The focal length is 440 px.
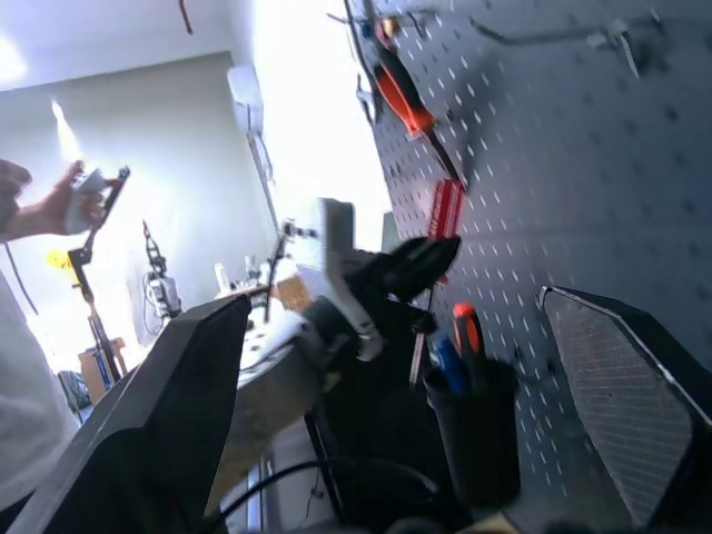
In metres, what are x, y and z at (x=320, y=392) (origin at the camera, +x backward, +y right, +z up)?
(-0.273, -0.019, -0.077)

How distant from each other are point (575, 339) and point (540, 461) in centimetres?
42.1

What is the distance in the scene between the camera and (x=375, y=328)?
282 millimetres

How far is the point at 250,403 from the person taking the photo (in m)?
0.247

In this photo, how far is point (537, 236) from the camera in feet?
1.130

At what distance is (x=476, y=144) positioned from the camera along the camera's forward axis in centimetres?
39.1

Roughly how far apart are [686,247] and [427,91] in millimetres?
291

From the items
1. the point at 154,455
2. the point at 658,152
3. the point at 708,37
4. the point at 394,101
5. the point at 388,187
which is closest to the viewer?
the point at 154,455

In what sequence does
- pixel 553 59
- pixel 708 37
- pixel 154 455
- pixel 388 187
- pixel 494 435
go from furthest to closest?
pixel 388 187
pixel 494 435
pixel 553 59
pixel 708 37
pixel 154 455

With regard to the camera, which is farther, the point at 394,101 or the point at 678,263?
the point at 394,101

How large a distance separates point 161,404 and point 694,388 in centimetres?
7.8

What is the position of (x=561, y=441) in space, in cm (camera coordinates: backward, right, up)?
(-39.8, 19.3, -15.8)

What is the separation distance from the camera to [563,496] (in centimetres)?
42.1

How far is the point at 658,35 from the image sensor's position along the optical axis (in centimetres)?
21.1

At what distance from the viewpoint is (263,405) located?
25.1 cm

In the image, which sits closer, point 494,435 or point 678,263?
point 678,263

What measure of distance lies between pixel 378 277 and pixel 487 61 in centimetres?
19.9

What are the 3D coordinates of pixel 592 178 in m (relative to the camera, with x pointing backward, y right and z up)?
(-0.274, 0.153, 0.058)

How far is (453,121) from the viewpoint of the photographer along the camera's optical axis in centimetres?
41.7

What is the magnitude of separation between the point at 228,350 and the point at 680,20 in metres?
0.250

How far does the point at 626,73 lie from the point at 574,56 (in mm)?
40

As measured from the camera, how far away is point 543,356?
0.385m

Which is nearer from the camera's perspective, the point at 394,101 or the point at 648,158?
the point at 648,158
